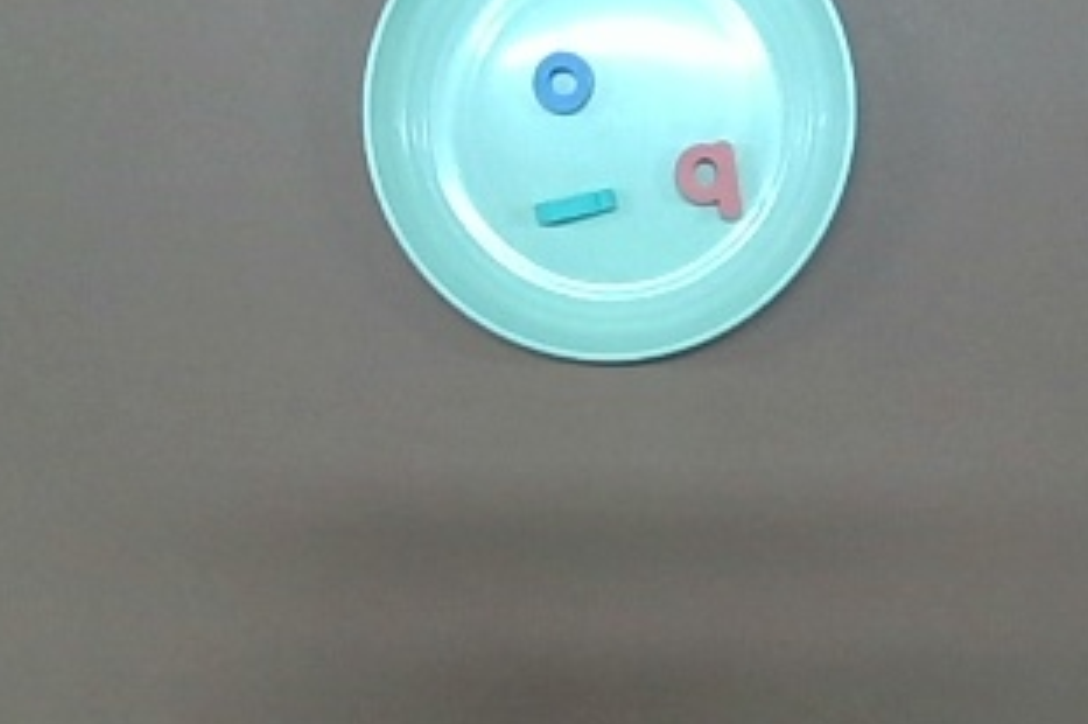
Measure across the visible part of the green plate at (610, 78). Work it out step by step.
Physical span: about 19.6 cm
Edges: (365, 110), (855, 110)
Apparent span = 855 - 365 = 490 px
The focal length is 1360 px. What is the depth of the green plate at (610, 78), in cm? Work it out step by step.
Distance = focal length * physical span / apparent span = 1360 * 19.6 / 490 = 54.4 cm
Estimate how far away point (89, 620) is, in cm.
60.5
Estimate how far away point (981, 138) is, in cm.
56.2
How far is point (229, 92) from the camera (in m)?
0.571
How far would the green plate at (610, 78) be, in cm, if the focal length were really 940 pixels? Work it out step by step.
Distance = focal length * physical span / apparent span = 940 * 19.6 / 490 = 37.6 cm
